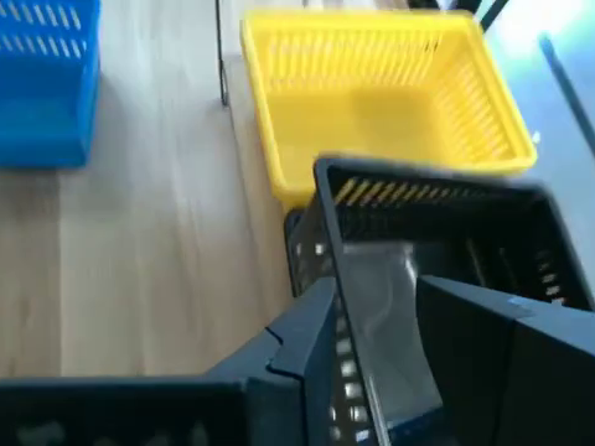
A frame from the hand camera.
How should I move — left/right, up/down — so the gripper aims at the blue basket at 17,48? Report lengths in centimeters. Use a full sentence.
=> The sideways and vertical offset from the gripper's axis to the blue basket at 17,48 is 24.1 cm left and 7.3 cm up.
How far should the end effector advance along its axis to be level with the black basket at 480,227? Report lengths in centimeters. Use a full sentence.
=> The gripper's remaining advance to be level with the black basket at 480,227 is 20.5 cm.
How far are the gripper fingertips from the yellow basket at 378,86? Report lengths in centimeters. Use a full sentence.
=> The gap from the gripper tips to the yellow basket at 378,86 is around 28.6 cm.
